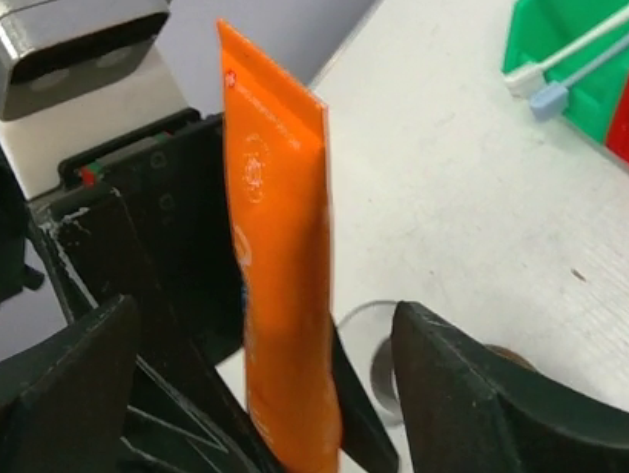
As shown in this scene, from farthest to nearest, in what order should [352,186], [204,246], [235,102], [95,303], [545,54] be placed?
[352,186] > [545,54] > [204,246] > [95,303] > [235,102]

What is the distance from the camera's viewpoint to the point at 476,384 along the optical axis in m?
0.093

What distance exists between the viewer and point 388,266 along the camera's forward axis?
0.583 meters

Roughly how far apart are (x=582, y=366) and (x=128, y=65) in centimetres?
40.0

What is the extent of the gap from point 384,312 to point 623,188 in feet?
0.710

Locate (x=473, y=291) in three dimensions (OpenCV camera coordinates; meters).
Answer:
(0.134, 0.046, 0.521)

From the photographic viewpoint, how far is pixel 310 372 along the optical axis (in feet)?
0.505

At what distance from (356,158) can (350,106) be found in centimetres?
7.2

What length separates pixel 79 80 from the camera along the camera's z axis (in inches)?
6.25

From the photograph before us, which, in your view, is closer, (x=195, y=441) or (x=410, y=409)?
(x=410, y=409)

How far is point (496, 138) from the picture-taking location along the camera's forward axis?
0.559 meters

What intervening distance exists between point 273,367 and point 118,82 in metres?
0.096

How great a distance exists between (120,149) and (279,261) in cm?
7.6

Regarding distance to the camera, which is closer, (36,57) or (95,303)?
(36,57)

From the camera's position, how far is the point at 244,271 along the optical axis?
143mm

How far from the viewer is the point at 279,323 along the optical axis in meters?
0.142

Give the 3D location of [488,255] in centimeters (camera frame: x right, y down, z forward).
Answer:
(14.7, 1.6, 52.3)

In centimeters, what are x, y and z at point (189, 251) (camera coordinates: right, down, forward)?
(-3.7, 0.4, 17.9)

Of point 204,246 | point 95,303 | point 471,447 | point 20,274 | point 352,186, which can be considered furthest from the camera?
point 352,186

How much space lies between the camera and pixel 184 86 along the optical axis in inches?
28.27

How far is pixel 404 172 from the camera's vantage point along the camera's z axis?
610mm

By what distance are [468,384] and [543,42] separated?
0.495 metres

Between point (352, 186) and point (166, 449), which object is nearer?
point (166, 449)
